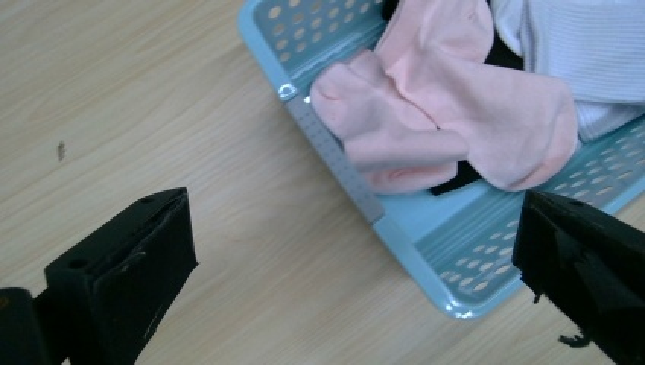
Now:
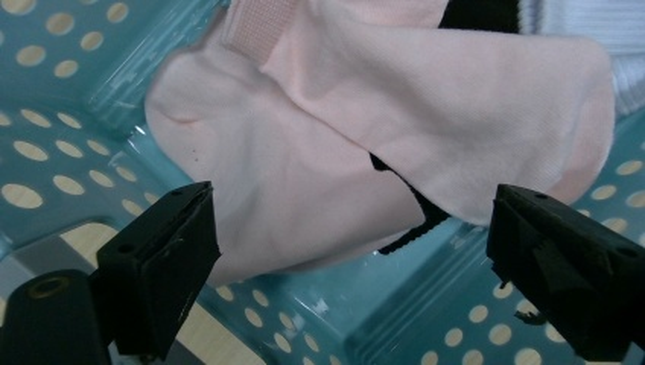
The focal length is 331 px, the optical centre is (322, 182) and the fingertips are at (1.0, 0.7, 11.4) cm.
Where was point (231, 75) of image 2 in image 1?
[364, 78]
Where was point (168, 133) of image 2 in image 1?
[320, 102]
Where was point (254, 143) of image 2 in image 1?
[370, 112]
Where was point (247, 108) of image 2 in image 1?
[370, 95]
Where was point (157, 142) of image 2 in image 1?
[313, 106]
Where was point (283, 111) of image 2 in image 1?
[391, 98]
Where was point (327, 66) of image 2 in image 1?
[424, 72]
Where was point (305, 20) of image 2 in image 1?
[412, 52]
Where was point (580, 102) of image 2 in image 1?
[556, 110]
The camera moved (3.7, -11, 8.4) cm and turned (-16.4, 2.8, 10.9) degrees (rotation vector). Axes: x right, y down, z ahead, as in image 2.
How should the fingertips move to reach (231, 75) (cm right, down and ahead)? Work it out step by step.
Match in image 1: (364, 78)
Lens distortion: small
Corrected for the turn = (364, 78) rotated by (16.4, -2.8, -10.9) degrees = (319, -45)
Shift in y = -45 - 75 = -120 px
Pixels from centre = -45 - 182 = -227 px
Depth = (focal length * move down - pixels from centre * move ahead) / shift = (331 * (-11) - (-227) * 8.4) / (-120) = (-3641 - (-1906.8)) / (-120) = -1734.2 / (-120) = 14.5 cm
Right of the camera = (x - centre x) * depth / focal length = (231 - 322) * 14.5 / 331 = -4.0 cm
Down from the camera = (y - centre y) * depth / focal length = (75 - 182) * 14.5 / 331 = -4.7 cm
From the fingertips = (right, down, depth) - fingertips = (-4.0, -4.7, 14.5) - (1.0, 0.7, 11.4) = (-5.0, -5.4, 3.1) cm
Would closing now pinch that exact spot? no
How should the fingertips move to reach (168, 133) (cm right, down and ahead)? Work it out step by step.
Match in image 1: (320, 102)
Lens distortion: small
Corrected for the turn = (320, 102) rotated by (16.4, -2.8, -10.9) degrees = (276, -5)
Shift in y = -5 - 133 = -138 px
Pixels from centre = -5 - 182 = -187 px
Depth = (focal length * move down - pixels from centre * move ahead) / shift = (331 * (-11) - (-187) * 8.4) / (-138) = (-3641 - (-1570.8)) / (-138) = -2070.2 / (-138) = 15.0 cm
Right of the camera = (x - centre x) * depth / focal length = (168 - 322) * 15.0 / 331 = -7.0 cm
Down from the camera = (y - centre y) * depth / focal length = (133 - 182) * 15.0 / 331 = -2.2 cm
From the fingertips = (right, down, depth) - fingertips = (-7.0, -2.2, 15.0) - (1.0, 0.7, 11.4) = (-8.0, -2.9, 3.6) cm
Would closing now pinch that exact spot? no
